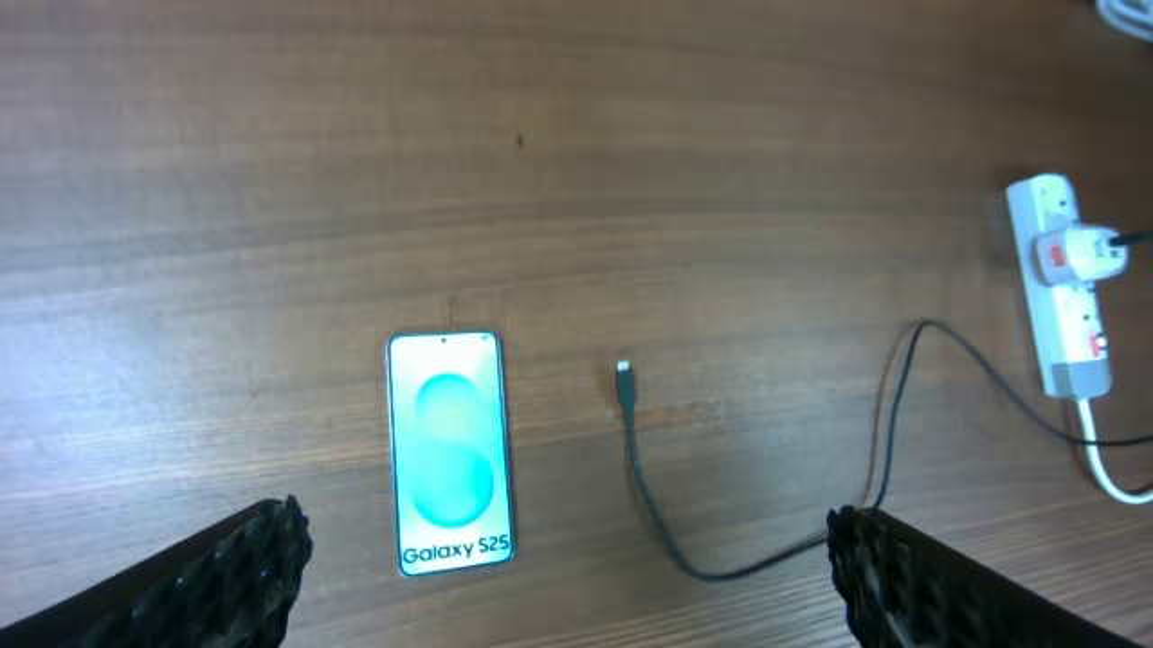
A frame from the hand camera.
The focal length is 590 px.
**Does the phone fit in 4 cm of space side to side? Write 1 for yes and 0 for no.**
0

